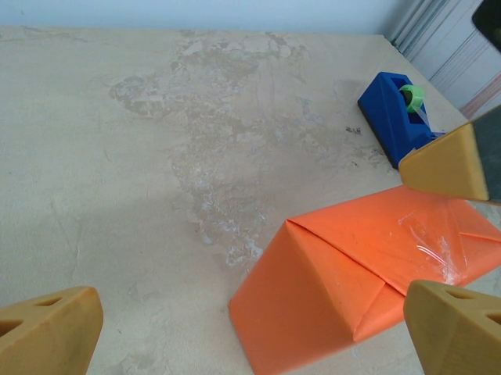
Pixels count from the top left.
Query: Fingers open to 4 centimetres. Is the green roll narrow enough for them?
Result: Yes.
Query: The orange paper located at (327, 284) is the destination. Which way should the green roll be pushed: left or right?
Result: Left.
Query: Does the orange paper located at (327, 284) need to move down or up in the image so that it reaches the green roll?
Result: Up.
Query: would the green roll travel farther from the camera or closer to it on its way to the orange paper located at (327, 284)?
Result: Closer.
